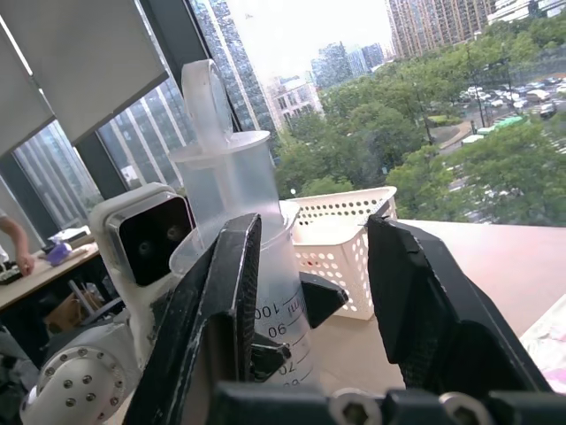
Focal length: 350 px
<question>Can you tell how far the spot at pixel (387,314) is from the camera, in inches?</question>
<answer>3.3 inches</answer>
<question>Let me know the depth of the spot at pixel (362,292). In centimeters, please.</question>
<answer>42.9 centimeters</answer>
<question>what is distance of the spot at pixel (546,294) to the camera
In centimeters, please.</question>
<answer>34.6 centimeters</answer>
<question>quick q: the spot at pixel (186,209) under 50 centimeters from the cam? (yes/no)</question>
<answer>yes</answer>
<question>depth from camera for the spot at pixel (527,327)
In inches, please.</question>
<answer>12.6 inches</answer>
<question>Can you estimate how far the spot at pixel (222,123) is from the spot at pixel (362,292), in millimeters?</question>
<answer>328 millimeters</answer>
